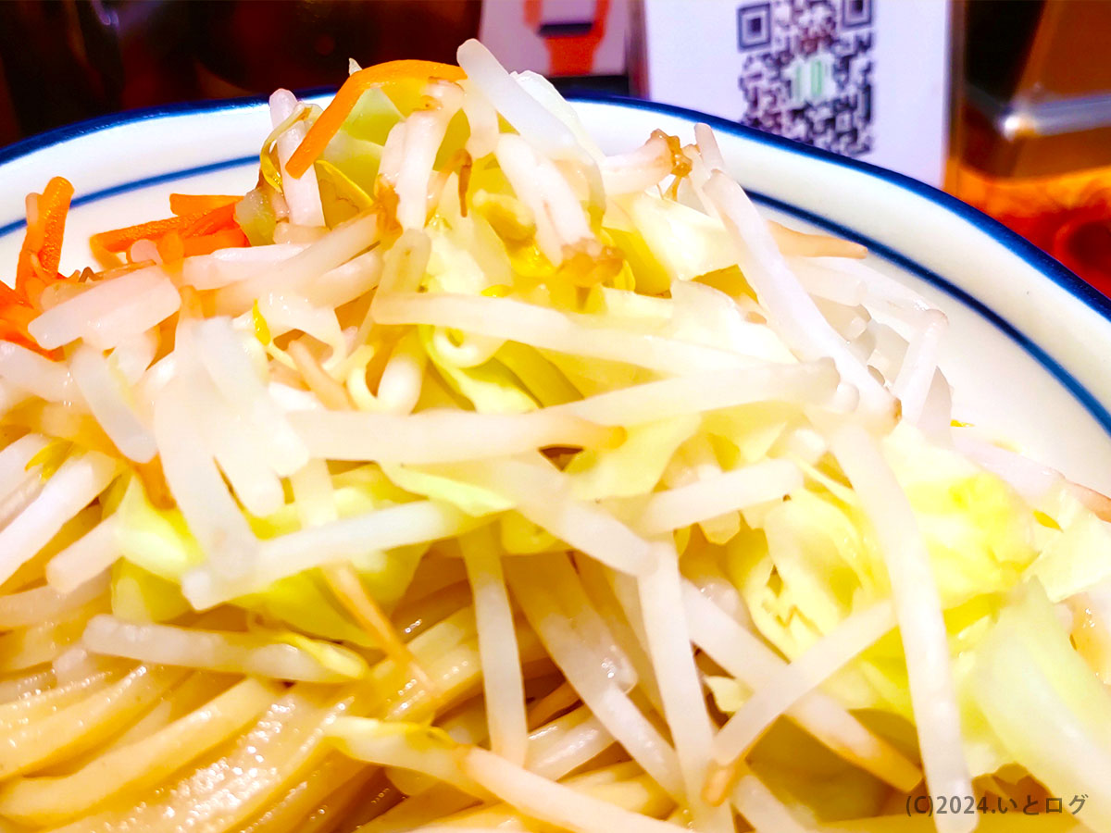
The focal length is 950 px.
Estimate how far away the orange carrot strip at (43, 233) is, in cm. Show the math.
Edge pixels: (53, 178), (35, 305)
True size ≈ 2.5 cm
Size in the image = sqrt((53 - 35)^2 + (305 - 178)^2) = 128 px
Distance from the camera = focal length * true size / size in the image = 950 * 2.5 / 128 = 18.6 cm
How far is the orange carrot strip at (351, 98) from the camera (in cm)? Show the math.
Edge pixels: (286, 169), (458, 66)
True size ≈ 3.3 cm
Size in the image = sqrt((458 - 286)^2 + (169 - 66)^2) = 200 px
Distance from the camera = focal length * true size / size in the image = 950 * 3.3 / 200 = 15.7 cm
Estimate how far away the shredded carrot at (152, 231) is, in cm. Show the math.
Edge pixels: (90, 241), (202, 216)
True size ≈ 2.6 cm
Size in the image = sqrt((202 - 90)^2 + (241 - 216)^2) = 115 px
Distance from the camera = focal length * true size / size in the image = 950 * 2.6 / 115 = 21.5 cm
